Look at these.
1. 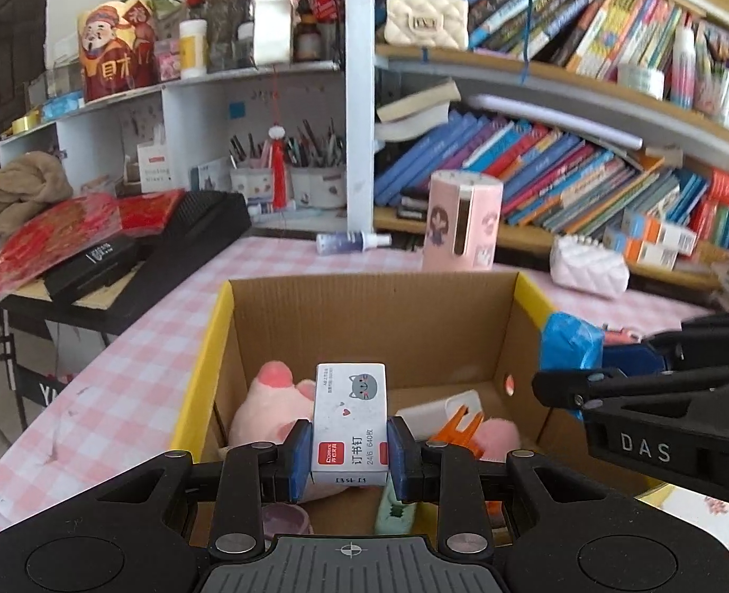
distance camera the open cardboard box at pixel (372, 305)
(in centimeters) 31.0 cm.
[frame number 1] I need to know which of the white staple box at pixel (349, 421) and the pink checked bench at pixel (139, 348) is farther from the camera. The pink checked bench.
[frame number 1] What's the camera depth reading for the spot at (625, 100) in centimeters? 49.9 cm.
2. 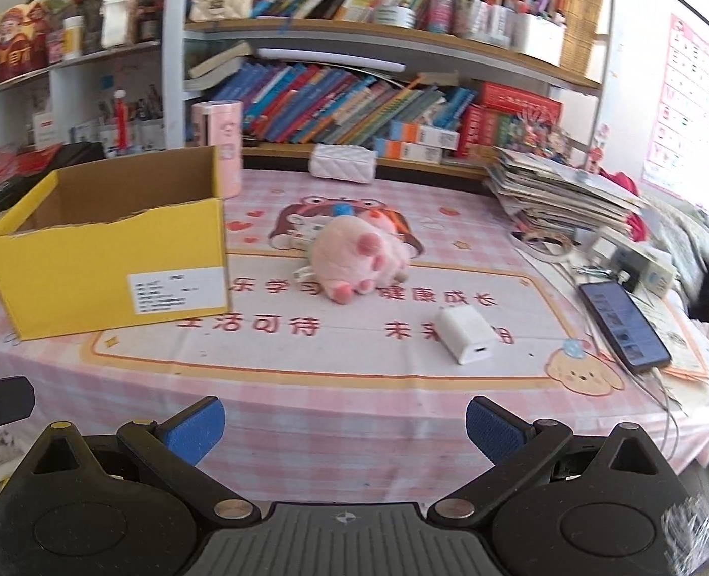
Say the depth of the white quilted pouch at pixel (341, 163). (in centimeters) 68.7 cm.
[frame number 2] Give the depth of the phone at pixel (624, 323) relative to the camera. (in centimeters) 38.4 cm.
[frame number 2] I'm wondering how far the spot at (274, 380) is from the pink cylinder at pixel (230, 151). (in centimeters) 42.8 cm.
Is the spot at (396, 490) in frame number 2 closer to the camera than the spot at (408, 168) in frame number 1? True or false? True.
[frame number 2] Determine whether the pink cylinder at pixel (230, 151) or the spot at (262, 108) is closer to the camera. The pink cylinder at pixel (230, 151).
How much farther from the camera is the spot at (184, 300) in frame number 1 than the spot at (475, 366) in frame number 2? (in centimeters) 16.5 cm.
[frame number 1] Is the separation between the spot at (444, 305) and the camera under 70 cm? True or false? True.
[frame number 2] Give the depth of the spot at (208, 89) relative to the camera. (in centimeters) 74.8 cm.
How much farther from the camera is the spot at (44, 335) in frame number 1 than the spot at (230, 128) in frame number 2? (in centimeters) 81.1 cm.
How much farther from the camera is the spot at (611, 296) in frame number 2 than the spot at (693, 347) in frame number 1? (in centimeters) 29.3 cm.
